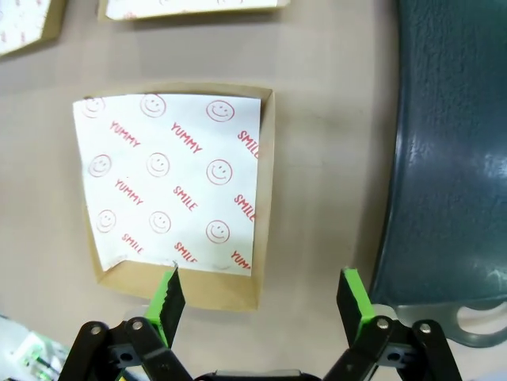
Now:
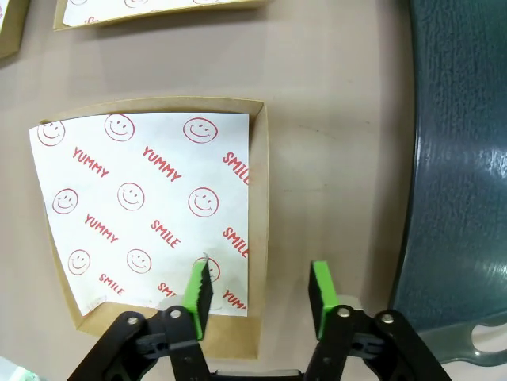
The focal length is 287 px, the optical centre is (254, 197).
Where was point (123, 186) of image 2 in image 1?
[152, 155]
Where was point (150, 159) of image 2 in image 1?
[176, 133]
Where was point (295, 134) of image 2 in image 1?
[298, 118]
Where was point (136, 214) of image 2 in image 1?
[161, 180]
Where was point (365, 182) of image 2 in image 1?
[357, 162]
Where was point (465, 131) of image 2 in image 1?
[449, 123]
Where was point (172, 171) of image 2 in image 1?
[194, 144]
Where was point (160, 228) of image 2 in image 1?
[181, 193]
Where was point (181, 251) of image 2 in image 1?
[197, 214]
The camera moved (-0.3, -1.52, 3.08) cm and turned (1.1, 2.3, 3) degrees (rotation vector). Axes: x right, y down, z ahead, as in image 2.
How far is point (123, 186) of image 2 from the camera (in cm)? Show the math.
Match in image 1: (152, 155)
Lens distortion: too large to triangulate
Depth ≈ 16.0 cm
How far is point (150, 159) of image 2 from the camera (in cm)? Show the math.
Match in image 1: (176, 133)
Lens distortion: too large to triangulate
Depth ≈ 15.4 cm
